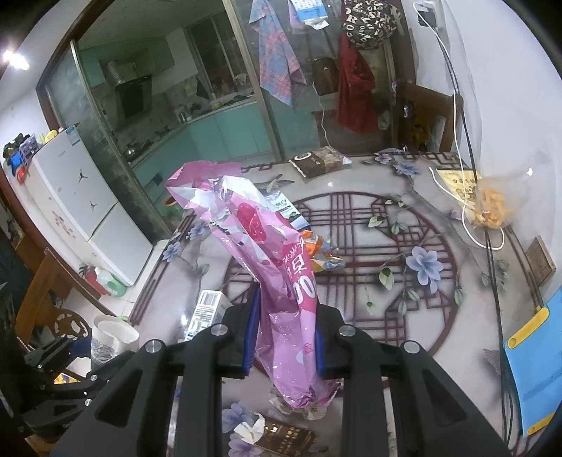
From the camera's point of view, is the pink plastic bag @ (x=267, y=267) more than 72 millimetres away? (yes/no)
Answer:
yes
I need to know: is the table @ (x=457, y=316) nearer the camera than the spot at pixel (x=242, y=306) is? (yes/no)
Answer:
no
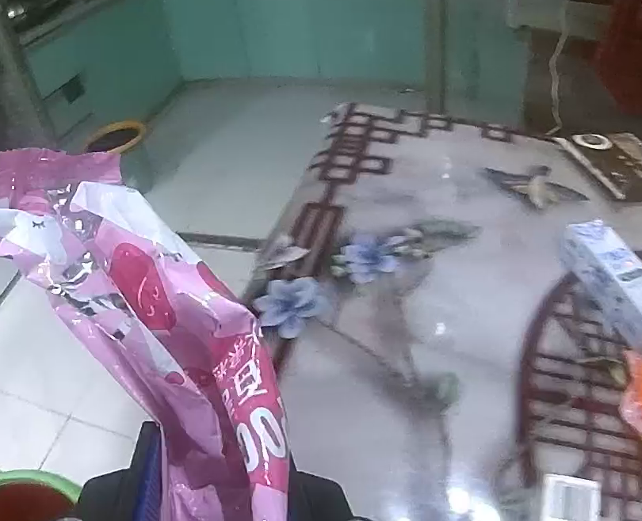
From the camera's point of view, is the pink plastic wrapper @ (x=162, y=326) more than 200 millimetres away? (yes/no)
Answer:
no
I need to know: is the spot at pixel (x=214, y=172) nearer the camera than the spot at pixel (x=459, y=169) is? (yes/no)
Answer:
no
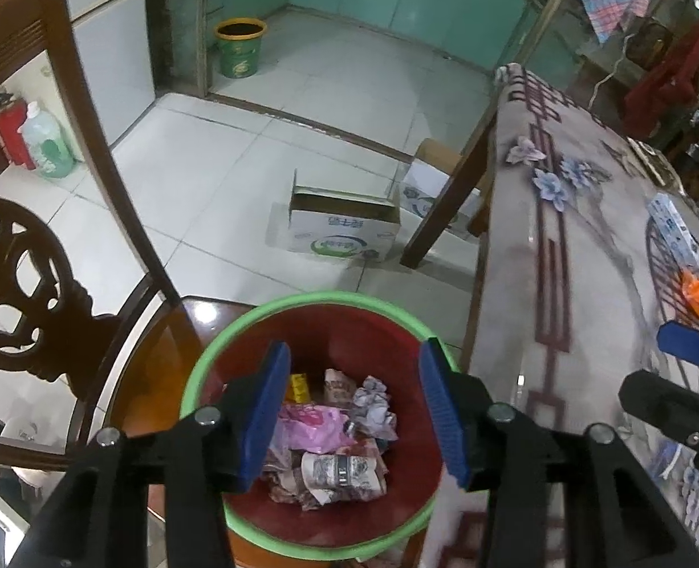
From the camera's point of view, is the chair @ (x=154, y=352) more than 1000 millimetres away? (yes/no)
Answer:
no
I need to know: is the spot at pixel (x=248, y=54) nearer the camera than the bin @ (x=246, y=326) is? (yes/no)
Answer:
no
